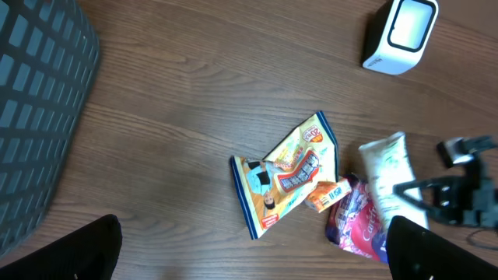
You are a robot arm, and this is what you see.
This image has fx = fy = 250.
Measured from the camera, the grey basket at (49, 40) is 273 millimetres away.
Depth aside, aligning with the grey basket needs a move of 220 millimetres to the left and 51 millimetres up.
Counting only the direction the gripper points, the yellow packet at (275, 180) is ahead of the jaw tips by 278 millimetres.
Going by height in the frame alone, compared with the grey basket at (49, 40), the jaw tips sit lower.
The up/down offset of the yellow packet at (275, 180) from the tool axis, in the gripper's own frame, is 171 millimetres down.
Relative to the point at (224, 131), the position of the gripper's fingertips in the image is lower.
